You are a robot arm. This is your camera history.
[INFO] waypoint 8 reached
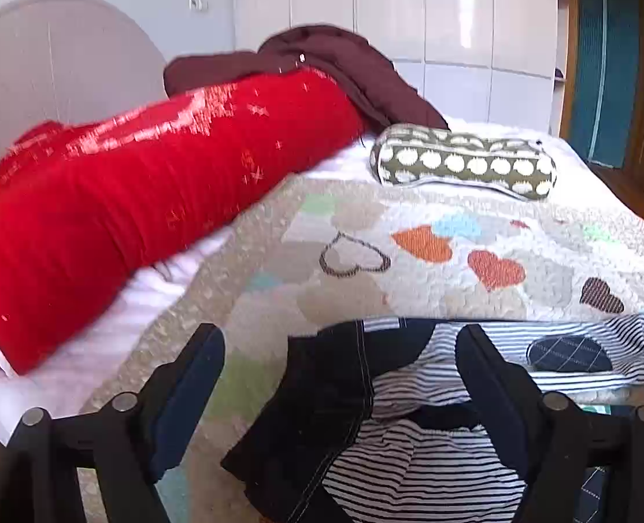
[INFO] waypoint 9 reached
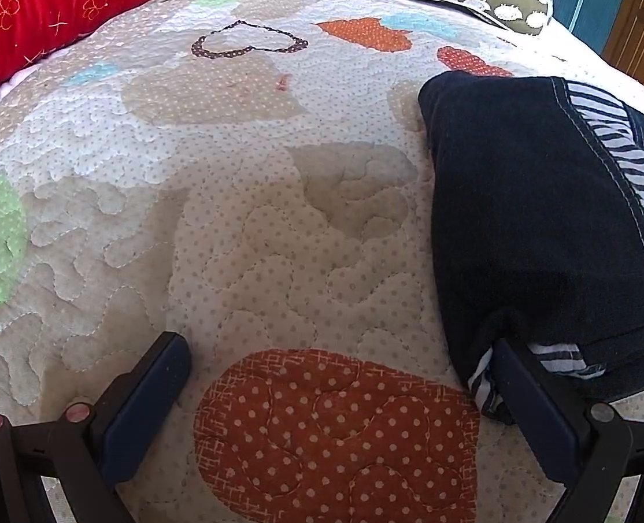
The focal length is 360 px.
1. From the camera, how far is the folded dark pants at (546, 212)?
9.6 cm
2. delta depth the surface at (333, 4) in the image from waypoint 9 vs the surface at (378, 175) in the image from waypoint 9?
19.2 cm
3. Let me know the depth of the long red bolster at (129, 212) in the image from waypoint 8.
41.2 cm
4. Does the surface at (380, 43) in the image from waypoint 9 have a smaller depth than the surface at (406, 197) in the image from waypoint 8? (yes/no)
yes
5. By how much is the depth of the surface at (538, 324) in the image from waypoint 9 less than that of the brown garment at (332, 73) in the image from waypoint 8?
74.0 cm
